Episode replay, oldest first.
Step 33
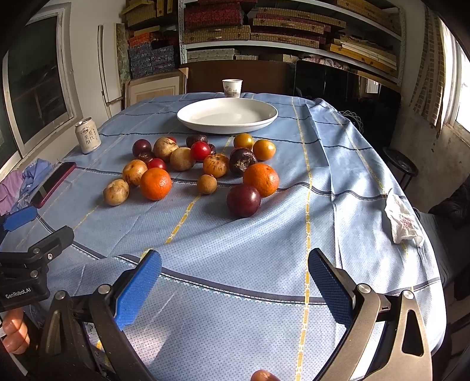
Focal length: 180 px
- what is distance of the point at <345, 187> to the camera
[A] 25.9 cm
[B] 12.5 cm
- [A]
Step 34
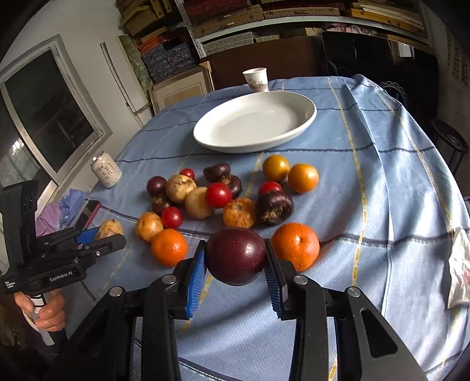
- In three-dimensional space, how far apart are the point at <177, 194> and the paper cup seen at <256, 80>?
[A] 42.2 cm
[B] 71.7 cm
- [A]
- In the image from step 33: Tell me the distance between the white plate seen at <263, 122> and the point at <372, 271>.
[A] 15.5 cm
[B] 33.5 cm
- [B]
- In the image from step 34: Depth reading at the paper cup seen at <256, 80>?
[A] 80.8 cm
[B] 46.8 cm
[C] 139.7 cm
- [B]
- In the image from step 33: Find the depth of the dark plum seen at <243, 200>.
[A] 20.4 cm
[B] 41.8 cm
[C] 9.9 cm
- [A]
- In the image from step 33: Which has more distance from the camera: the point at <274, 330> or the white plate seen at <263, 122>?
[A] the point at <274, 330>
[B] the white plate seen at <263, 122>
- [B]
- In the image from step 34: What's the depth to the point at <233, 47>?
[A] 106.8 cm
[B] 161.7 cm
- [A]
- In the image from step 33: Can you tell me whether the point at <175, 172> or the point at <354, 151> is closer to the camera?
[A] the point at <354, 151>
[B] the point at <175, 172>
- [B]
